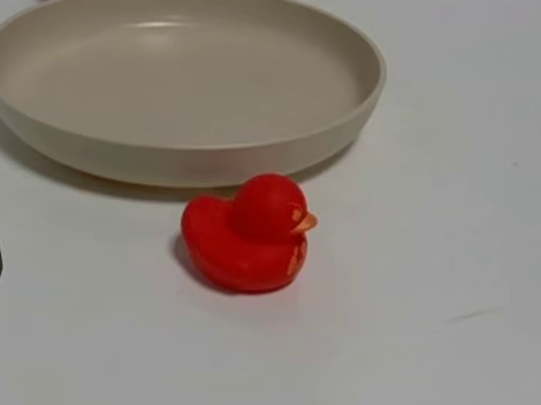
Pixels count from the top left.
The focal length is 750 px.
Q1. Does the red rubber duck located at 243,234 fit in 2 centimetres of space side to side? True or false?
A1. False

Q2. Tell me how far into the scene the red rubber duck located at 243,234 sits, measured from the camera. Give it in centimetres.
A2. 28.1 centimetres

